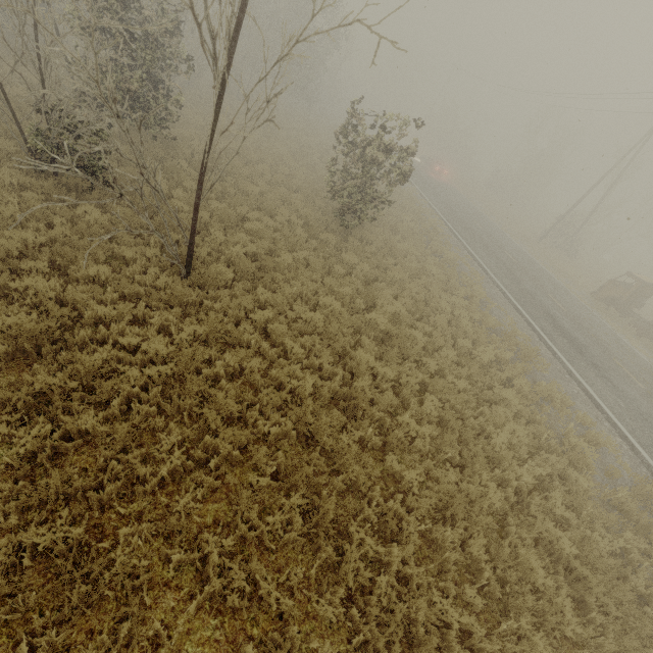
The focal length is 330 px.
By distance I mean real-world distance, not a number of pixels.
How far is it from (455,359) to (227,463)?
7006 mm

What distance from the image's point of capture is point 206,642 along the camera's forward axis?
3.86 metres

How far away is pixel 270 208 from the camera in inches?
505

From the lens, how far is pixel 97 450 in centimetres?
491

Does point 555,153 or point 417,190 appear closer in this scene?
point 417,190

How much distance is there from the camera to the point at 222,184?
12.7m

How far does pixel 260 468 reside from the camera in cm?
560

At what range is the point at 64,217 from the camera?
8.05 meters

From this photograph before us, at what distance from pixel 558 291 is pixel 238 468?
20.9 meters

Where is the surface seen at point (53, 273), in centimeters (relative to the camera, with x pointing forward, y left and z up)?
(701, 586, 113)

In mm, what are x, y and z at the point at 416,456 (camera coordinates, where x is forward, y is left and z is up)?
(6863, -1898, -2735)

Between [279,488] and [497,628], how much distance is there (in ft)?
13.2

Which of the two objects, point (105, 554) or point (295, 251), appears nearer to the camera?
point (105, 554)

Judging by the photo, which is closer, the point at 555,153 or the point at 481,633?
the point at 481,633

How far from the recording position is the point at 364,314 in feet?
32.5

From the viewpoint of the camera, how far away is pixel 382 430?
23.6 feet

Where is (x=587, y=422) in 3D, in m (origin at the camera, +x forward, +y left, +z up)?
(9.84, -7.86, -2.91)

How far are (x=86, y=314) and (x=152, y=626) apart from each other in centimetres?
526

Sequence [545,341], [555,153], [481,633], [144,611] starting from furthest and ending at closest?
1. [555,153]
2. [545,341]
3. [481,633]
4. [144,611]

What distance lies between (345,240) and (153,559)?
41.5 ft

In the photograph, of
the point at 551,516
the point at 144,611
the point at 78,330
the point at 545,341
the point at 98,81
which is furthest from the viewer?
the point at 545,341

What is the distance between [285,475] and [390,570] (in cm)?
215

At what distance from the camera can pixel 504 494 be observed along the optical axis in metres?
6.99
